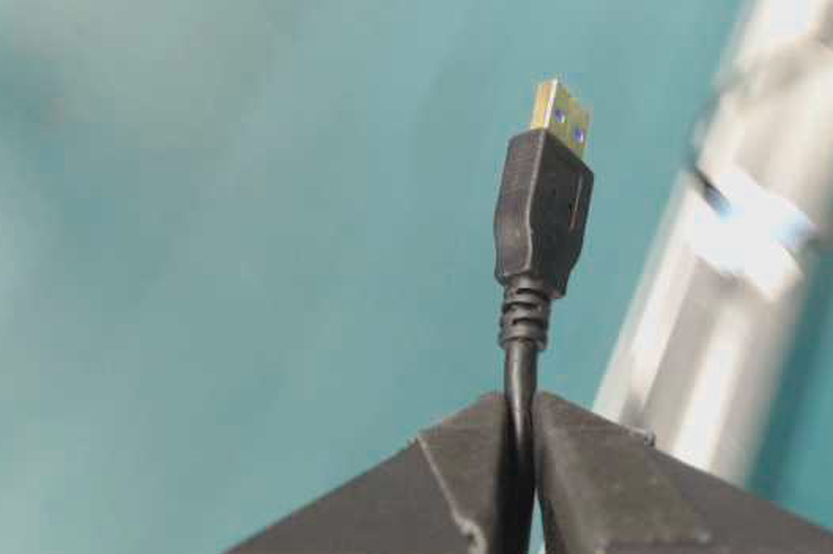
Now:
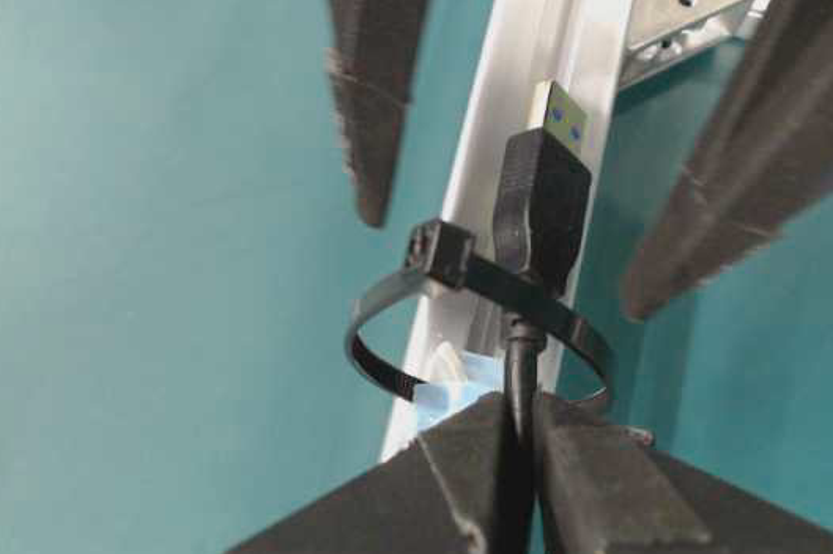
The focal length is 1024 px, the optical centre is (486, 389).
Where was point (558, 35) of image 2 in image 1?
out of view
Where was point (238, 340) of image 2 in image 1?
hidden
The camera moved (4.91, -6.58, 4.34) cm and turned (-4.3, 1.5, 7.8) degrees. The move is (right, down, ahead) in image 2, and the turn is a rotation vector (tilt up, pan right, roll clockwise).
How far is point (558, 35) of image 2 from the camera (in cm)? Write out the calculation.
Match in image 1: out of view, so can't triangulate
Depth ≈ 23.3 cm
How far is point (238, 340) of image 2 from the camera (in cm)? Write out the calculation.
Match in image 1: hidden, so can't triangulate
Depth ≈ 21.5 cm
